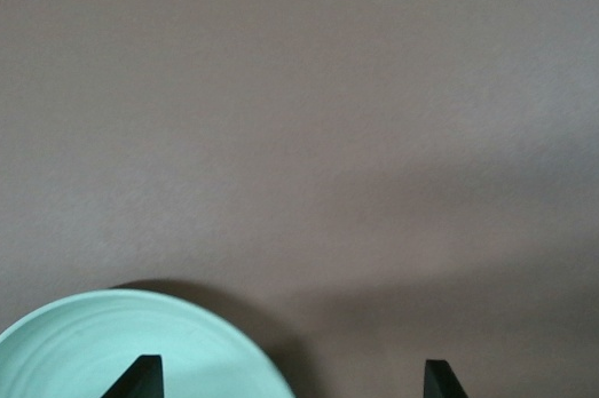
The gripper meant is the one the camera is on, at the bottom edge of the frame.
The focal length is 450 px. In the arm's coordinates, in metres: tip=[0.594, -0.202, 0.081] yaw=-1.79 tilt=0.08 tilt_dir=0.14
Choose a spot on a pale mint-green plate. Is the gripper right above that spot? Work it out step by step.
Pale mint-green plate: at (57, 359)
Spot straight below the gripper: (308, 326)
Error right in the picture ≈ -0.142 m
Error up in the picture ≈ -0.017 m
Picture right, in the arm's axes = (cos(yaw), sin(yaw)) = (cos(-1.79), sin(-1.79)) = (-0.217, -0.976)
Picture up, in the arm's axes = (-sin(yaw), cos(yaw)) = (0.976, -0.217)
Move = error right × picture right + error up × picture up = -0.142 × (-0.217, -0.976) + (-0.017) × (0.976, -0.217) = (0.014, 0.142) m
Goal = tip + move = (0.594, -0.202) + (0.014, 0.142) = (0.608, -0.060) m
Distance to move = √(0.014² + 0.142²) = 0.143 m
Lined up (within 0.02 m)? 0.143 ≥ 0.02, so no
